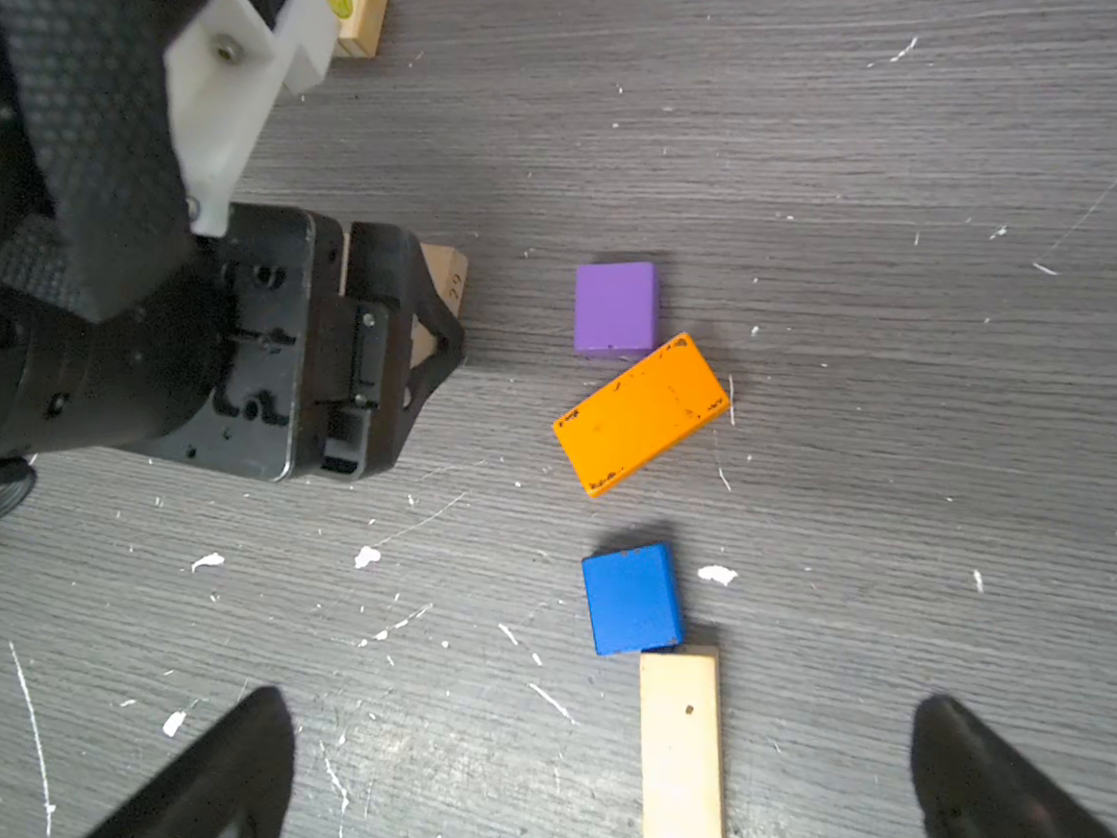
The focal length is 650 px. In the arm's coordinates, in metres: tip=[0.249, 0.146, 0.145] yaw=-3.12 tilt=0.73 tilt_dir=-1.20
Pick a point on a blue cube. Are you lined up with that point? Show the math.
Blue cube: at (632, 598)
Going straight down, the gripper lands at: (712, 597)
Gap right in the image ~ -0.024 m
Gap up in the image ~ 0.002 m
Image right, in the arm's axes = (cos(yaw), sin(yaw)) = (cos(-3.12), sin(-3.12)) = (-1.000, -0.022)
Image up, in the arm's axes = (-sin(yaw), cos(yaw)) = (0.022, -1.000)
Move = gap right * image right + gap up * image up = -0.024 * (-1.000, -0.022) + 0.002 * (0.022, -1.000) = (0.024, -0.001) m
Target = tip + move = (0.249, 0.146) + (0.024, -0.001) = (0.273, 0.145) m
Length of the move = sqrt(0.024**2 + (-0.001)**2) = 0.024 m
Lined up (within 0.02 m)? 0.024 >= 0.02, so no
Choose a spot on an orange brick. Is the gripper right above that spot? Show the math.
Orange brick: at (664, 397)
Going straight down, the gripper lands at: (712, 597)
Gap right in the image ~ -0.013 m
Gap up in the image ~ 0.064 m
Image right, in the arm's axes = (cos(yaw), sin(yaw)) = (cos(-3.12), sin(-3.12)) = (-1.000, -0.022)
Image up, in the arm's axes = (-sin(yaw), cos(yaw)) = (0.022, -1.000)
Move = gap right * image right + gap up * image up = -0.013 * (-1.000, -0.022) + 0.064 * (0.022, -1.000) = (0.014, -0.064) m
Target = tip + move = (0.249, 0.146) + (0.014, -0.064) = (0.263, 0.082) m
Length of the move = sqrt(0.014**2 + (-0.064)**2) = 0.066 m
Lined up (within 0.02 m)? 0.066 >= 0.02, so no
